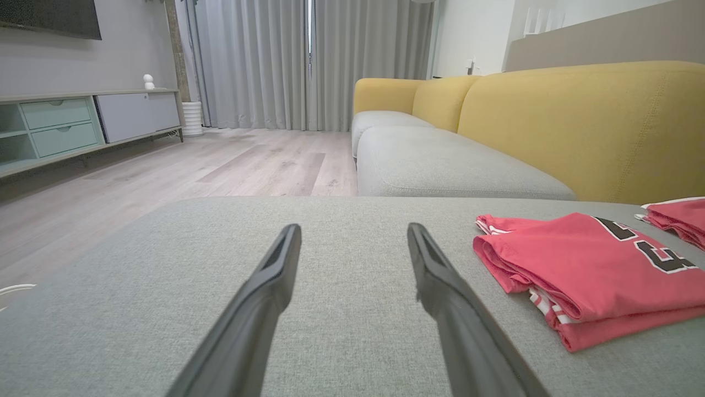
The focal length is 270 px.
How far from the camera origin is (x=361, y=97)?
270.4cm

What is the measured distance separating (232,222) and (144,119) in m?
2.401

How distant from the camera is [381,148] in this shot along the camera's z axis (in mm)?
1033

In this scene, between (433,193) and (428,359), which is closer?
(428,359)

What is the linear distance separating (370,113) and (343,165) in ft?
2.116

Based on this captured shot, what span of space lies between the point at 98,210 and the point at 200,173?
63.0 cm

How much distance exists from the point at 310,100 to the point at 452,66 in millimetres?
1801

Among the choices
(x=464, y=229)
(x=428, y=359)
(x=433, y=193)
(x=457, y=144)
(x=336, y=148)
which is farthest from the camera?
(x=336, y=148)

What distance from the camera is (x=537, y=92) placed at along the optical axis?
94.7cm

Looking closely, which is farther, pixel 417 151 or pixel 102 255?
pixel 417 151

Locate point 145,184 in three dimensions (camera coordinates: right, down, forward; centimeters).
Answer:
(-121.0, -14.8, 153.6)

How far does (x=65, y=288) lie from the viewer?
258mm

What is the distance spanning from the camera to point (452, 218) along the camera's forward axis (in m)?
0.396

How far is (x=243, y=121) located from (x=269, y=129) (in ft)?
1.195

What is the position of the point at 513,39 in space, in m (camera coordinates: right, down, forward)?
(0.993, -1.054, 1.615)

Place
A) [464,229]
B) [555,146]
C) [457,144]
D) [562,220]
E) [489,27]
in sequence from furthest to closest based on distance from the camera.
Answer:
[489,27], [457,144], [555,146], [464,229], [562,220]

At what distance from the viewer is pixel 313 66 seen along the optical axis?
11.018 feet

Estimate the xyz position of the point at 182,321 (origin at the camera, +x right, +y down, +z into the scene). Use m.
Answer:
(-0.141, 0.093, 0.219)

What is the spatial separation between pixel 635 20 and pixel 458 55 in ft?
5.575

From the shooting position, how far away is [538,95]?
939 millimetres

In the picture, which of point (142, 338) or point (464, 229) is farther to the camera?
point (464, 229)

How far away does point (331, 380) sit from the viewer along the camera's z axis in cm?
18.2

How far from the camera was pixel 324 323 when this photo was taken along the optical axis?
220 millimetres
